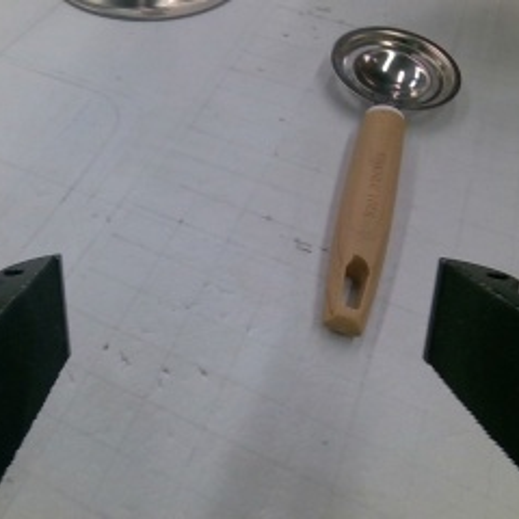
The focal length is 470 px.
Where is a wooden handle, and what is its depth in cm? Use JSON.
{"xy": [370, 184], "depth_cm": 20.8}
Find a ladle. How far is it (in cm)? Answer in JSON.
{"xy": [394, 68], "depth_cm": 27.1}
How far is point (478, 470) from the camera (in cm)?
16.2
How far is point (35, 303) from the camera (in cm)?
9.1
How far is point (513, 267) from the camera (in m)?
0.209
